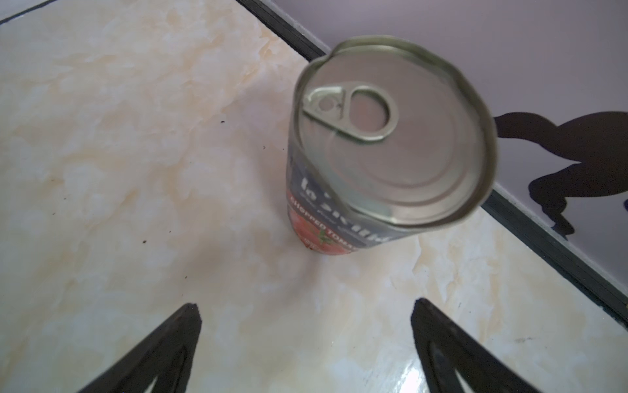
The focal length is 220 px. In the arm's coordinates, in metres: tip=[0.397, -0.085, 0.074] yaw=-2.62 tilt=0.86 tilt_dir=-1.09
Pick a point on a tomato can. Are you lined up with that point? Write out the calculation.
Tomato can: at (393, 135)
Where the gripper would land, going straight down: (298, 300)
Gap right in the image: about 0.031 m
Gap up in the image: about 0.055 m
Image right, in the arm's axes = (cos(yaw), sin(yaw)) = (cos(-2.62), sin(-2.62)) = (-0.867, -0.498)
Image up, in the arm's axes = (-sin(yaw), cos(yaw)) = (0.498, -0.867)
Move = gap right * image right + gap up * image up = 0.031 * (-0.867, -0.498) + 0.055 * (0.498, -0.867) = (0.001, -0.063) m
Target = tip + move = (0.397, -0.085) + (0.001, -0.063) = (0.398, -0.148) m
Distance to move = sqrt(0.001^2 + (-0.063)^2) = 0.063 m
Lined up (within 0.02 m)? 0.063 >= 0.02, so no
